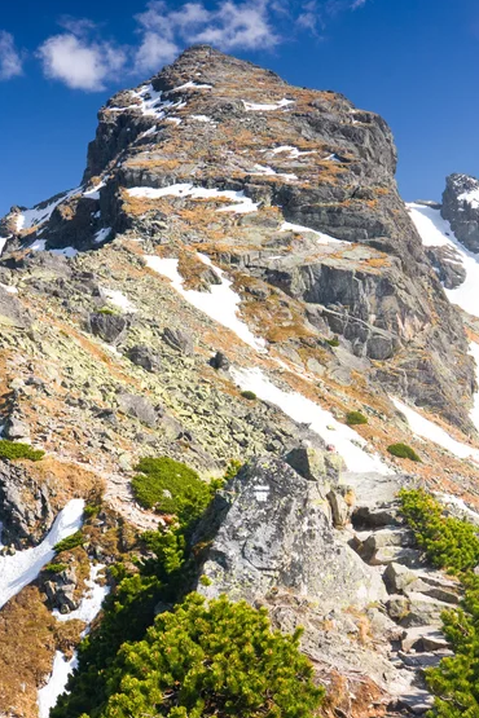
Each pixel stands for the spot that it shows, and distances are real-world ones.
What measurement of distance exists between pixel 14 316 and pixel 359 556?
19.7 meters

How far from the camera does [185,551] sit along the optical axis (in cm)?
1333

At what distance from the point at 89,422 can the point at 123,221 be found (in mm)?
62952

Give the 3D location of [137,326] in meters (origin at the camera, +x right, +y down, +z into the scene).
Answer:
(-7.35, -2.34, 40.60)

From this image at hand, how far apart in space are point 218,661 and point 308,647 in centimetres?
294

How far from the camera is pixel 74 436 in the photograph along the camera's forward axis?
64.2ft

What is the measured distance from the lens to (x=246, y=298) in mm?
62244

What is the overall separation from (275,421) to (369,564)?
19768mm

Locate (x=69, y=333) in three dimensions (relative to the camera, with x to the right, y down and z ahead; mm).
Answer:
(-9614, -1463, 31687)

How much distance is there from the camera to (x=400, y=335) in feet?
234

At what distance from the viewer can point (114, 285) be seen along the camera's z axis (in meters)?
49.8

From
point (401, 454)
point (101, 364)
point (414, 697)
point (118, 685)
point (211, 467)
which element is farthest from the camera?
point (401, 454)

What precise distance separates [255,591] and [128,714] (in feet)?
13.8

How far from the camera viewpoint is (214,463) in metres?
24.6

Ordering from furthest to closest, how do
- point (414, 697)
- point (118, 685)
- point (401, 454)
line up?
point (401, 454)
point (414, 697)
point (118, 685)

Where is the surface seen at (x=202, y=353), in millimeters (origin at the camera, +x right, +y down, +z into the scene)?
(-2863, -403, 43560)

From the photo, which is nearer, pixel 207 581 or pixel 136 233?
pixel 207 581

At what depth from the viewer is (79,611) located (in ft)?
47.4

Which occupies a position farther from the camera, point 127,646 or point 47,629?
point 47,629

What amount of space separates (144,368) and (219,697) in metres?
26.7

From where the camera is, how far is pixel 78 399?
22226 mm

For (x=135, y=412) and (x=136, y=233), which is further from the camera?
(x=136, y=233)

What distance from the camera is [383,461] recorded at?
128 ft
